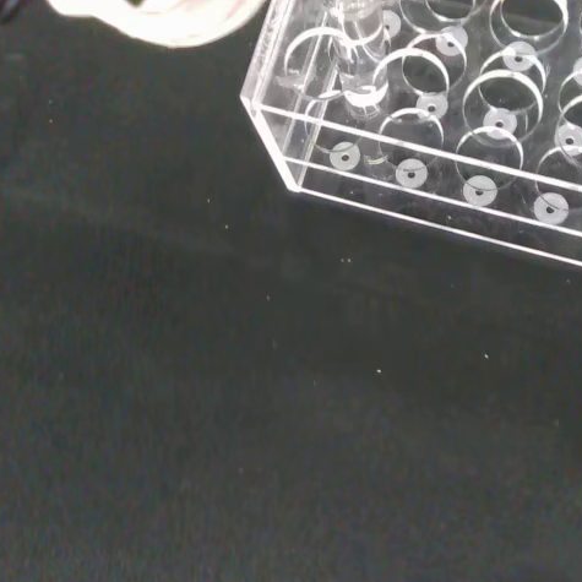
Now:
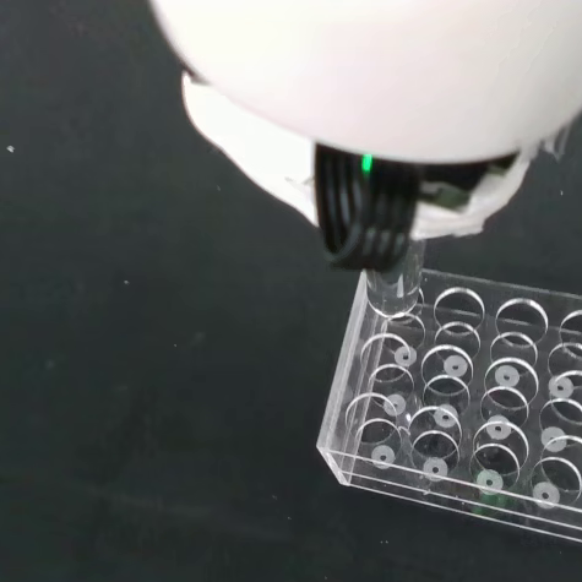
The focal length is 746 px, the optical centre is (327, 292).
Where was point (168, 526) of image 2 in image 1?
[73, 228]
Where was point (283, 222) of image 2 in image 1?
out of view
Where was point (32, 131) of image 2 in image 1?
out of view
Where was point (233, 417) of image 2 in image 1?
[160, 98]
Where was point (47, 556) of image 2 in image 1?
out of view
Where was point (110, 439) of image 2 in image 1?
[0, 118]
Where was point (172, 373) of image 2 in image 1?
[81, 37]
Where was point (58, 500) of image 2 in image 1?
out of view
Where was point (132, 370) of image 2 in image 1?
[30, 32]
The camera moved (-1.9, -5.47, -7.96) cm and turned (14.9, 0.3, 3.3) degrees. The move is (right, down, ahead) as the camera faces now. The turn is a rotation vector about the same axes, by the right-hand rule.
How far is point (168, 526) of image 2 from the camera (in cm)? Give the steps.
Same point in image 1: (73, 228)
Lens distortion: small
With the camera's turn undone = (73, 228) rotated by (-14.9, -0.3, -3.3) degrees = (67, 439)
Shift in x = 67 − 168 = -101 px
Pixels from centre = 67 − 327 = -260 px
Depth = (focal length × move right − pixels from centre × move ahead) / shift = (746 × (-1.9) − (-260) × (-7.96)) / (-101) = (-1417.4 − 2069.6) / (-101) = -3487 / (-101) = 34.5 cm
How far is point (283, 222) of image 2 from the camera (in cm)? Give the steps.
Same point in image 1: out of view, so can't triangulate
Estimated depth ≈ 40.4 cm
